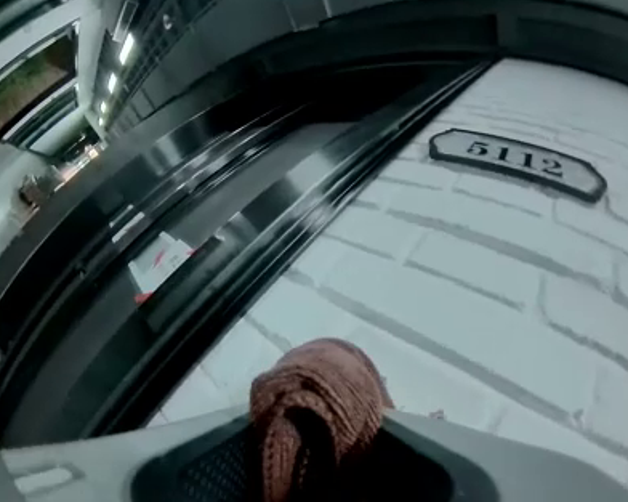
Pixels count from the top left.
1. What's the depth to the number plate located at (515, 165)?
270 millimetres
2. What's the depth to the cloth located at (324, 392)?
64 millimetres
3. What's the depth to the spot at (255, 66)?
2166 millimetres
